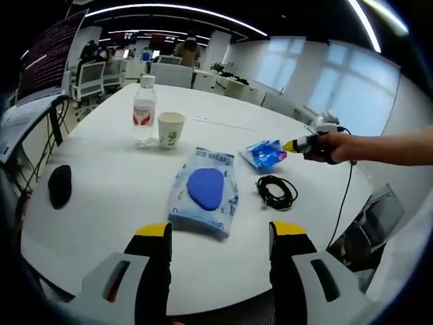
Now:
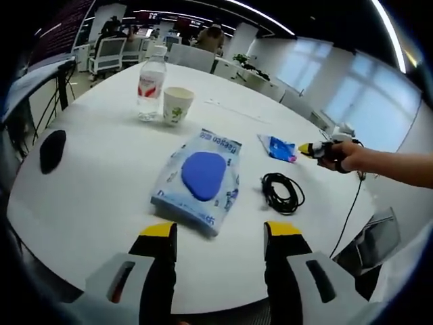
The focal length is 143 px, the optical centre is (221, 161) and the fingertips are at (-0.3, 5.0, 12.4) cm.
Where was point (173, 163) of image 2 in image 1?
[179, 183]
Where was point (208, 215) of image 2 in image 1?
[217, 222]
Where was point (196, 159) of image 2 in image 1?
[197, 176]
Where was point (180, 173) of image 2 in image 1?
[187, 190]
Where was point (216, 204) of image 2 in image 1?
[222, 211]
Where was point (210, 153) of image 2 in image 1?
[208, 168]
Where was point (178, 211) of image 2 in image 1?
[192, 222]
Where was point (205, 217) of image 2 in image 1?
[216, 224]
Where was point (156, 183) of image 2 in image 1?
[169, 202]
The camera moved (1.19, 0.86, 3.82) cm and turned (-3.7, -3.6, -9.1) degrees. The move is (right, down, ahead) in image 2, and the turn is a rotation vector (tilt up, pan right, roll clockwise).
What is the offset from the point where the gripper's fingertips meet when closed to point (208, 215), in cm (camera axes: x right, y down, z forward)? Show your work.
In image 1: (217, 222)
Lens distortion: small
With the camera's turn undone = (217, 222) rotated by (3.7, 3.6, 9.1) degrees = (217, 211)
Shift in x = 217 - 208 = 9 px, too small to triangulate
Depth by eye ≈ 19.4 cm
Right of the camera ≈ -1.9 cm
Down from the camera ≈ 7.8 cm
From the fingertips = (right, down, depth) - fingertips = (-1.9, 7.8, 19.4) - (-0.3, 5.0, 12.4) = (-1.6, 2.8, 7.0) cm
Between the fingers? no
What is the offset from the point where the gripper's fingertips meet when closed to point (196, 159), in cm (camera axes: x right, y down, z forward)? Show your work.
In image 1: (197, 176)
Lens distortion: small
With the camera's turn undone = (197, 176) rotated by (3.7, 3.6, 9.1) degrees = (205, 163)
Shift in x = 205 - 196 = 9 px, too small to triangulate
Depth by eye ≈ 25.8 cm
Right of the camera = (x - centre x) × depth / focal length = (196 - 221) × 25.8 / 143 = -4.5 cm
Down from the camera = (y - centre y) × depth / focal length = (159 - 161) × 25.8 / 143 = -0.4 cm
From the fingertips = (right, down, depth) - fingertips = (-4.5, -0.4, 25.8) - (-0.3, 5.0, 12.4) = (-4.2, -5.4, 13.4) cm
Between the fingers? no
